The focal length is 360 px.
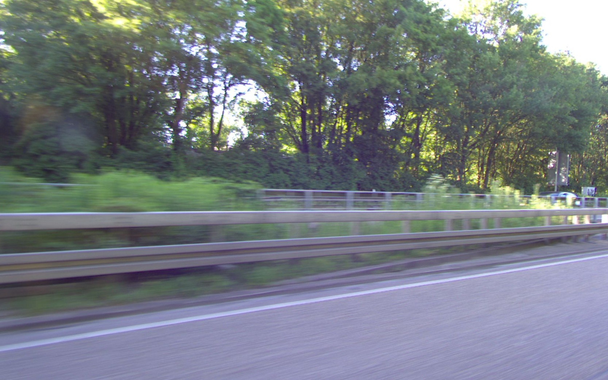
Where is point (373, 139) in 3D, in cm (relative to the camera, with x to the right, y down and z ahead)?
(556, -381, 2843)

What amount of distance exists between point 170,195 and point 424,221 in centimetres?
597

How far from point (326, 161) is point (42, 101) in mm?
17733

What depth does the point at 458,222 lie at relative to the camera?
931 centimetres

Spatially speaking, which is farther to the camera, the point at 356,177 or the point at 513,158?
the point at 513,158

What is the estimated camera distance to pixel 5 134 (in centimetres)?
2361

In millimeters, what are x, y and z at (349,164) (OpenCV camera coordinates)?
(3604, -1936, 28135)

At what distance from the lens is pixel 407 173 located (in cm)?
3186

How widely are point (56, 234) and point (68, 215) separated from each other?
0.55m

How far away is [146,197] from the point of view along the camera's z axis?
19.7 ft

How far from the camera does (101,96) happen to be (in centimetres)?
2016

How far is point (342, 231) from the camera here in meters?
7.62

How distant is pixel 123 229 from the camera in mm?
4901

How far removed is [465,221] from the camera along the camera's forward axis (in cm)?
845

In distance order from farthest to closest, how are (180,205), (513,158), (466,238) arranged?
(513,158) > (466,238) > (180,205)

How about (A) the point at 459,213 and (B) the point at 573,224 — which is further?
(B) the point at 573,224

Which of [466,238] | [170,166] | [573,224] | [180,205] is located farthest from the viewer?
[170,166]

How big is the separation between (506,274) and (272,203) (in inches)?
214

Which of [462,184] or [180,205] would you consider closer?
[180,205]

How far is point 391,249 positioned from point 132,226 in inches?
197

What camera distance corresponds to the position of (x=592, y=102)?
139 ft

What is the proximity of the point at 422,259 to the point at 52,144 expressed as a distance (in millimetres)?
20384

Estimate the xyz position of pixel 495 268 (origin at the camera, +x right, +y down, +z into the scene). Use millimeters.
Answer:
(3883, 1538, 7201)
